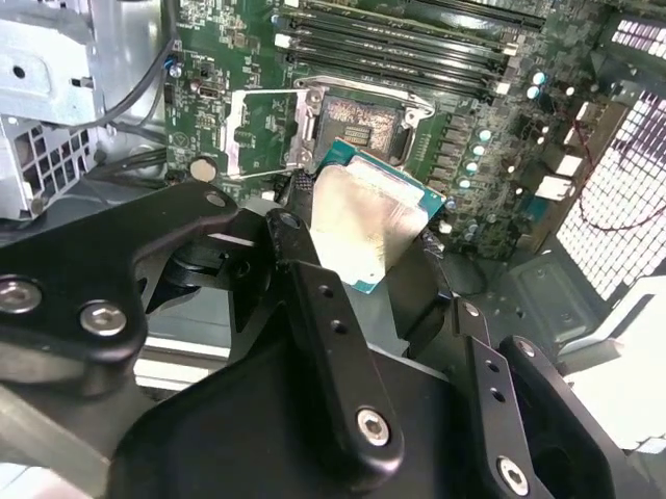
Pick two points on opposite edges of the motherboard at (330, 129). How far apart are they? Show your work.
Actual size ~ 29.6 cm
Edges: (167, 129), (568, 129)
Size in the image = 568 - 167 = 401 px
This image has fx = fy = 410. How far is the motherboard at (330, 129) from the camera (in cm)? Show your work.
Distance from the camera = focal length * actual size / size in the image = 410 * 29.6 / 401 = 30.3 cm
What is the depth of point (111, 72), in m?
0.302
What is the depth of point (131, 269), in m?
0.071
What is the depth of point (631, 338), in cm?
23.9
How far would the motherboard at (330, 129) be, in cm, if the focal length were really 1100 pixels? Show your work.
Distance from the camera = focal length * actual size / size in the image = 1100 * 29.6 / 401 = 81.2 cm
